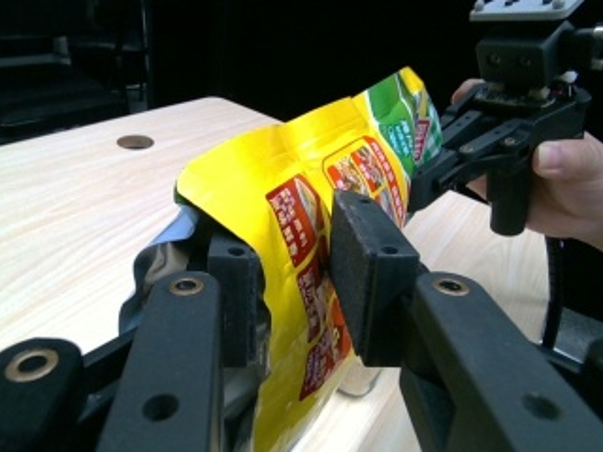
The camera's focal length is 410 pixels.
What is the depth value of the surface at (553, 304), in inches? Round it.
17
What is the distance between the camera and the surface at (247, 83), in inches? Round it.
62
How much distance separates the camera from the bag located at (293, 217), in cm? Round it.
11
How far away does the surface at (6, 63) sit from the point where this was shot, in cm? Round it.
138
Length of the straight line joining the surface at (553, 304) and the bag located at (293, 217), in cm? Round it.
41
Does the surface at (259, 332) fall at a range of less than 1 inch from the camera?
no
